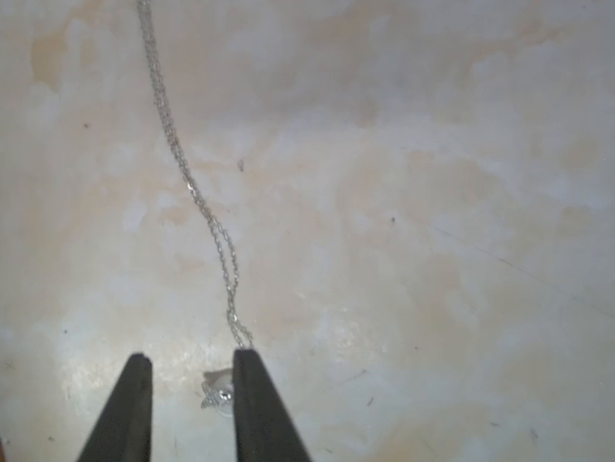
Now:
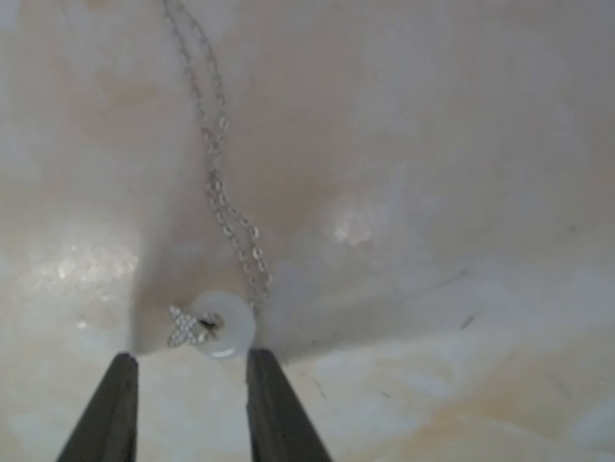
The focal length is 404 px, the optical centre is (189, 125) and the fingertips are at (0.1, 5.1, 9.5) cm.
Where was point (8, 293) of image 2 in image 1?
[107, 372]
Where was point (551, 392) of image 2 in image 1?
[424, 451]
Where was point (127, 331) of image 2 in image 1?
[175, 400]
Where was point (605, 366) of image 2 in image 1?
[451, 433]
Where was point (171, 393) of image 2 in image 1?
[199, 447]
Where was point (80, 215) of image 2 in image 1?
[157, 327]
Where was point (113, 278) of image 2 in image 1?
[170, 365]
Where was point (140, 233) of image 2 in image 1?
[189, 339]
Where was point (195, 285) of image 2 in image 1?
[217, 371]
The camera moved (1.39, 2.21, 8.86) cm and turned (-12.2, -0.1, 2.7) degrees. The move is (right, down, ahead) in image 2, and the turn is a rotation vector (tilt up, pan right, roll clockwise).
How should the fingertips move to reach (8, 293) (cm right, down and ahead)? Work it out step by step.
Same point in image 1: (107, 372)
Lens distortion: small
Corrected for the turn = (107, 372) rotated by (12.2, 0.1, -2.7) degrees = (124, 269)
Shift in x = 124 - 8 = 116 px
Pixels from centre = 124 - 189 = -65 px
Depth = (focal length * move right - pixels from centre * move ahead) / shift = (404 * 1.39 - (-65) * 8.86) / 116 = (561.56 - (-575.9)) / 116 = 1137.46 / 116 = 9.8 cm
Right of the camera: about -4.4 cm
Down from the camera: about 3.8 cm
Offset = (right, down, depth) - fingertips = (-4.4, 3.8, 9.8) - (0.1, 5.1, 9.5) = (-4.5, -1.3, 0.3) cm
Between the fingers? maybe
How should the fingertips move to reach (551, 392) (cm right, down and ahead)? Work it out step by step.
Same point in image 1: (424, 451)
Lens distortion: small
Corrected for the turn = (424, 451) rotated by (12.2, 0.1, -2.7) degrees = (406, 319)
Shift in x = 406 - 551 = -145 px
Pixels from centre = 406 - 189 = 217 px
Depth = (focal length * move right - pixels from centre * move ahead) / shift = (404 * 1.39 - 217 * 8.86) / (-145) = (561.56 - 1922.62) / (-145) = -1361.06 / (-145) = 9.4 cm
Right of the camera: about 8.5 cm
Down from the camera: about 5.8 cm
Offset = (right, down, depth) - fingertips = (8.5, 5.8, 9.4) - (0.1, 5.1, 9.5) = (8.4, 0.7, -0.1) cm
Between the fingers? no
